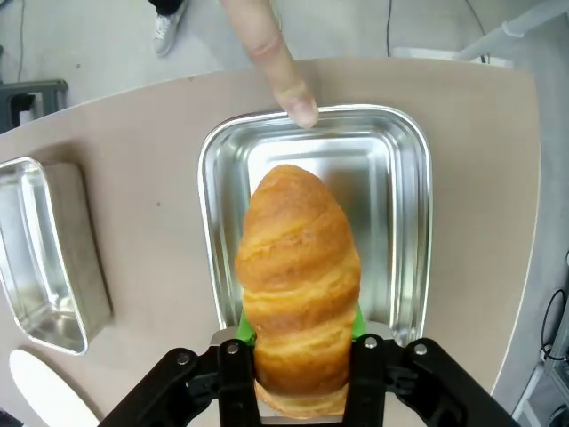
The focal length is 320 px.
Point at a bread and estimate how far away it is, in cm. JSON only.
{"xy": [297, 261], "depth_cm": 10.0}
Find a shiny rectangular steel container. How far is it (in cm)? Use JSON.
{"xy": [52, 279], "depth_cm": 29.0}
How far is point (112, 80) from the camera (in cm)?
111.6
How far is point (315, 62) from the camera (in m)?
0.197
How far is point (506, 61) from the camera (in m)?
0.832
